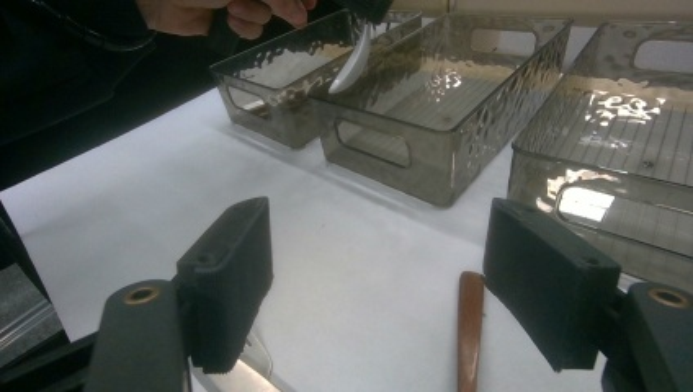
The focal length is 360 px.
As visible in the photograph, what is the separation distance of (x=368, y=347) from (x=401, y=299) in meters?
0.040

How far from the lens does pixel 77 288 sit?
30.4cm

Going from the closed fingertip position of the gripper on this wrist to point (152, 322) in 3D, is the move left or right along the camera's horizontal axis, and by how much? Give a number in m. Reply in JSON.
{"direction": "left", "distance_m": 0.040}

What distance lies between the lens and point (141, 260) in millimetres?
316

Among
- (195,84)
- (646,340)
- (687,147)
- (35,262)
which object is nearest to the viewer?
(646,340)

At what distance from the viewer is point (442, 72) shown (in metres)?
0.489

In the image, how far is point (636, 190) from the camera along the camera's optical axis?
191 millimetres

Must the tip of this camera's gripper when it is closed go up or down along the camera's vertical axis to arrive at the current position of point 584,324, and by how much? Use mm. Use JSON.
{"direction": "down", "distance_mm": 18}

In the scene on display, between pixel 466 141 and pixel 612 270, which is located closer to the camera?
pixel 612 270

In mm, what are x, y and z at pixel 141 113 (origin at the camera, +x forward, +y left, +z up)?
(574, 332, 134)

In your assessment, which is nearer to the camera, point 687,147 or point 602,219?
point 602,219

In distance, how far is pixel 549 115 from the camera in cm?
28.4

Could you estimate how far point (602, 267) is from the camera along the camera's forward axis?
65mm

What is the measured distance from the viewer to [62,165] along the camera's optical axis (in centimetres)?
47.5

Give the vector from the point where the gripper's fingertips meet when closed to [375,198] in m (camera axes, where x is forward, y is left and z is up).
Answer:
(0.215, -0.018, 0.004)

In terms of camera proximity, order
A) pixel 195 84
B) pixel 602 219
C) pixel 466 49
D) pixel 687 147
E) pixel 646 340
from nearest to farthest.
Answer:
pixel 646 340, pixel 602 219, pixel 687 147, pixel 466 49, pixel 195 84

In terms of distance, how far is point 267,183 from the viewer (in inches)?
14.62

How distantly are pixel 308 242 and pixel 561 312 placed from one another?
0.241 m

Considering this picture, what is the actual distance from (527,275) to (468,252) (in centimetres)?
19.2

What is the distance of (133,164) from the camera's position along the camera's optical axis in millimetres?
449

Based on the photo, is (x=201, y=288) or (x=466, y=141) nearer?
(x=201, y=288)

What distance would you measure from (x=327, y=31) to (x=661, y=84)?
42.2 centimetres

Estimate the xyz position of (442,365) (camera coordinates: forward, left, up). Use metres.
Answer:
(0.208, -0.056, -0.099)

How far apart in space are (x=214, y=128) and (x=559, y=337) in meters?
0.487

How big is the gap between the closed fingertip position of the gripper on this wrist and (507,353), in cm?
15.3

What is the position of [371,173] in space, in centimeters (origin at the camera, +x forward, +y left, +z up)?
(34.1, -2.5, 2.1)

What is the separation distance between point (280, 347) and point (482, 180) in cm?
22.0
